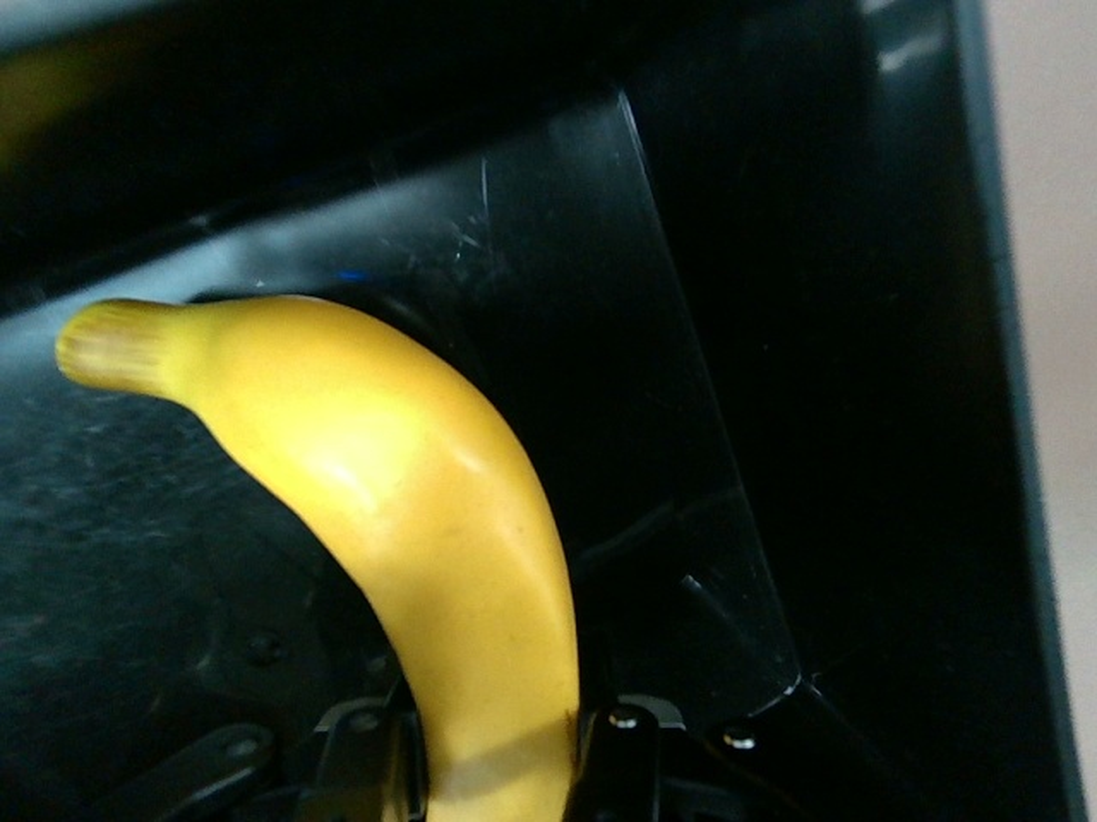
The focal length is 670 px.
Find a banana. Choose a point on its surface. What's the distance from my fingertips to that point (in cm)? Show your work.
Where the fingertips would meet: at (512, 669), depth ≈ 16.4 cm
Banana: at (403, 530), depth ≈ 11.4 cm
Forward = object depth − fingertip depth = 11.4 − 16.4 = -5.0 cm
Right of the fingertips ≈ -1.5 cm
Down from the fingertips ≈ -4.3 cm
Total distance = √(forward² + right² + down²) = √((-5.0)² + (-1.5)² + (-4.3)²) = 6.8 cm
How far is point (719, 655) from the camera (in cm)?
22.0
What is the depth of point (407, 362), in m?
0.122
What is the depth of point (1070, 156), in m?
0.208
